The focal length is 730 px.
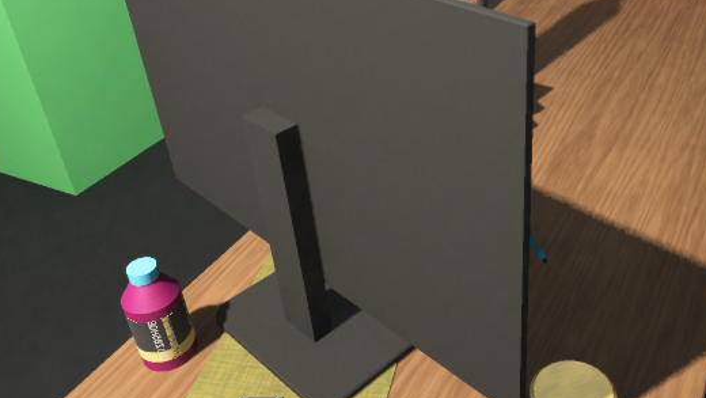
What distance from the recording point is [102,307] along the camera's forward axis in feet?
6.78

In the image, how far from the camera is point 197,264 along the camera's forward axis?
217.0 centimetres

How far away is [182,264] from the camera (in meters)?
2.18

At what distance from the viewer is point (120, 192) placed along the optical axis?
253.3 cm

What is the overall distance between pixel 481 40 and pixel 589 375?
410mm

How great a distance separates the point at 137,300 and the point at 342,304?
22.6 centimetres

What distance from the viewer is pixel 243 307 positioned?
89.5cm

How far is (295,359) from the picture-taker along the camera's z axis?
0.82 m

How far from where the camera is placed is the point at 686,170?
1.04 metres

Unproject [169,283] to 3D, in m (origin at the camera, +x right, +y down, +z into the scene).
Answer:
(-0.194, 0.089, 0.813)

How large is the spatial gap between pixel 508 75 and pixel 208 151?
0.52m

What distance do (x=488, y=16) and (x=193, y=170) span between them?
1.944 feet

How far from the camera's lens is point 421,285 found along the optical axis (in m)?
0.65

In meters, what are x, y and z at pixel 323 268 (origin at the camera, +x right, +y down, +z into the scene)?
(-0.030, 0.073, 0.792)

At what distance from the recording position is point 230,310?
895 mm

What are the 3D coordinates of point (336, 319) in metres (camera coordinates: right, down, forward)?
(-0.018, 0.139, 0.858)
